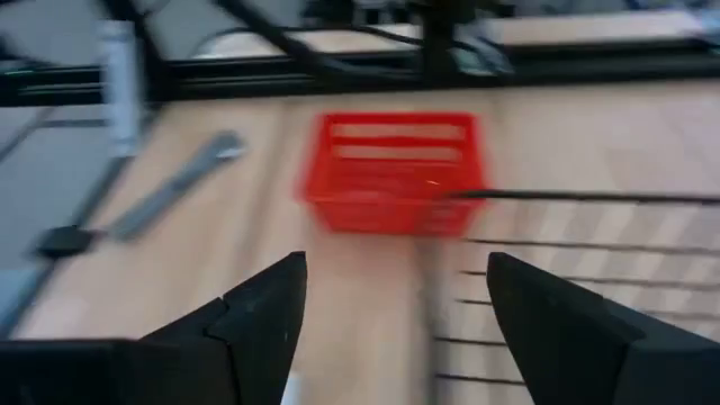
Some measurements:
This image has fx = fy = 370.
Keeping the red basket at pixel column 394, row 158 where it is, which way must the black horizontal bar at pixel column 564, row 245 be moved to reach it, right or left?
Left

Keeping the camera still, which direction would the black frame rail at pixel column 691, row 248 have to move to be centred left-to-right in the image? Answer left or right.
Left

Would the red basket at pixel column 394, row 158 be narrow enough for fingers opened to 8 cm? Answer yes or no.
No

